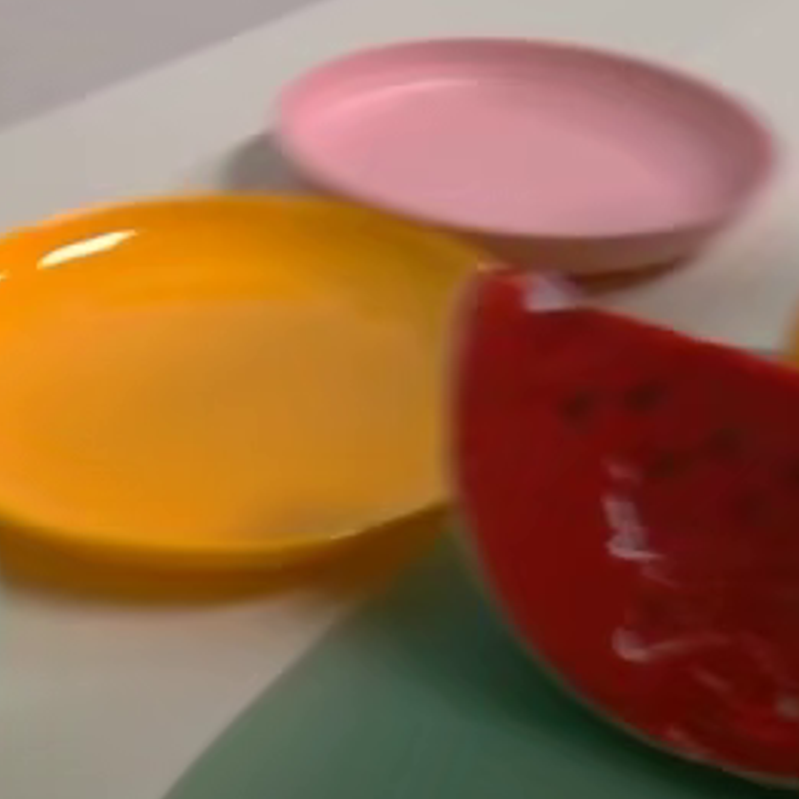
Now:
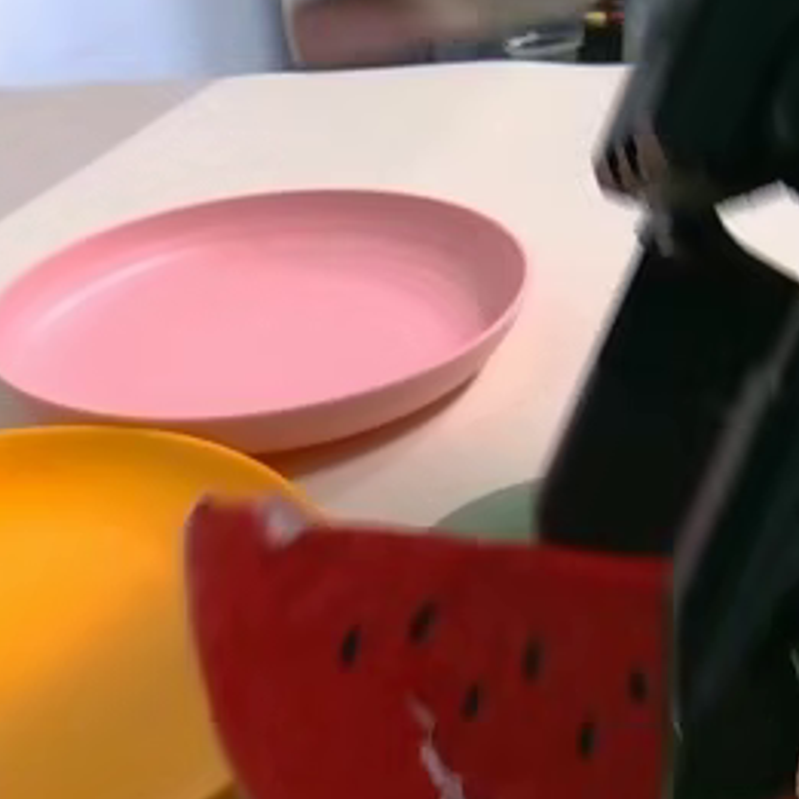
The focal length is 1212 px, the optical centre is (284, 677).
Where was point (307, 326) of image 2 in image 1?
[551, 177]
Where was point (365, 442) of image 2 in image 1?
[591, 284]
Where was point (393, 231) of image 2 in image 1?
[650, 108]
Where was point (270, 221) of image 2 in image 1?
[536, 72]
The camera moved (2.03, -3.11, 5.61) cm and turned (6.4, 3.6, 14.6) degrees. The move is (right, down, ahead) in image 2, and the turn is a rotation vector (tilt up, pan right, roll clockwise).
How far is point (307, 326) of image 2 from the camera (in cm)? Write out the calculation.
Same point in image 1: (551, 177)
Lens distortion: small
Corrected for the turn = (551, 177) rotated by (-6.4, -3.6, -14.6) degrees = (353, 293)
Shift in x = 353 - 307 = 46 px
Pixels from centre = 353 - 284 = 69 px
Depth = (focal length * move right - pixels from centre * move ahead) / shift = (1212 * 2.03 - 69 * 5.61) / 46 = (2460.36 - 387.09) / 46 = 2073.27 / 46 = 45.1 cm
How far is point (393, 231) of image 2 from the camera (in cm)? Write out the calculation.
Same point in image 1: (650, 108)
Lens distortion: too large to triangulate
Depth ≈ 48.8 cm
